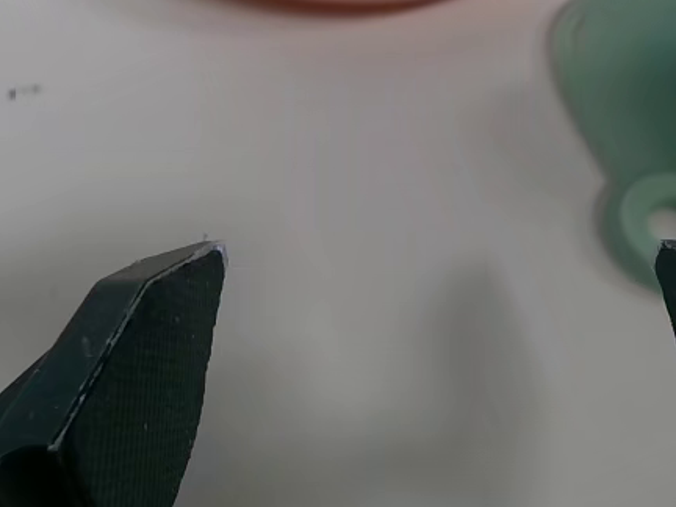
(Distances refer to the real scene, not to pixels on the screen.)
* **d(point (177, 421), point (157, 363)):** 0.4 inches
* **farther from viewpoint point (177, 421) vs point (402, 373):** Point (402, 373)
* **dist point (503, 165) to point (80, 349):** 5.4 inches
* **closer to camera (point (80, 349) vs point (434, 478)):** Point (80, 349)
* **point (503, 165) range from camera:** 7.0 inches
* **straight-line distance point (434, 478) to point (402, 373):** 0.9 inches
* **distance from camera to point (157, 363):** 3.0 inches
